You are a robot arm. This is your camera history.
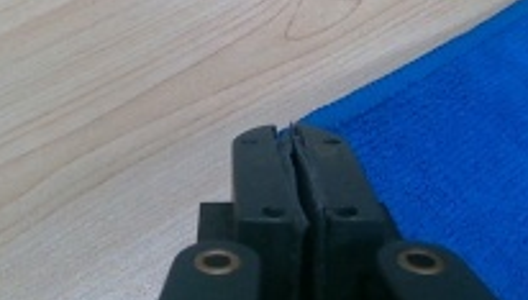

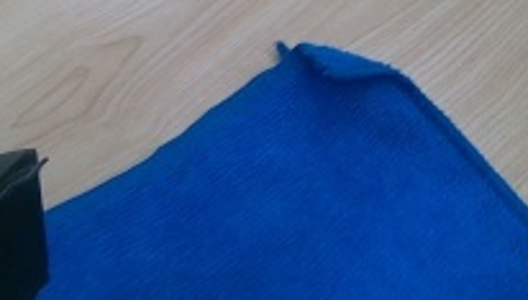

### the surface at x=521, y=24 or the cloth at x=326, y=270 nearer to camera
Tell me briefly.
Pretty sure it's the cloth at x=326, y=270.

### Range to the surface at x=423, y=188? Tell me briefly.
Estimated at 20.0 cm.

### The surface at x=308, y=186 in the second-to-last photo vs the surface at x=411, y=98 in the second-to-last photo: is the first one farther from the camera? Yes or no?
No

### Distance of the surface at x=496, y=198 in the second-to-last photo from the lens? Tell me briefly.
16.0 cm.

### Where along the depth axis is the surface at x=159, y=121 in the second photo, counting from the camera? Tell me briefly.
About 20.6 cm.

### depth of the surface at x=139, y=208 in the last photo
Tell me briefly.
Its depth is about 18.8 cm.

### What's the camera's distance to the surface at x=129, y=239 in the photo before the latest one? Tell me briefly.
Looks like 14.8 cm.

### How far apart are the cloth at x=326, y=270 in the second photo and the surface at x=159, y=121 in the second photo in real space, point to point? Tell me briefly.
Around 8.0 cm.

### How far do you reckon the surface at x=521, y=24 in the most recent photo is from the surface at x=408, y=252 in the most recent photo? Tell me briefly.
roughly 12.1 cm

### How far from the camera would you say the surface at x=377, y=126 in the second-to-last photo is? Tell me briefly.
Depth: 16.9 cm.

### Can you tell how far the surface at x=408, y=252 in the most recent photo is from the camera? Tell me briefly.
Roughly 18.8 cm from the viewpoint.

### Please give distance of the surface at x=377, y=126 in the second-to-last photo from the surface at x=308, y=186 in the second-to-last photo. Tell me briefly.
~8.3 cm

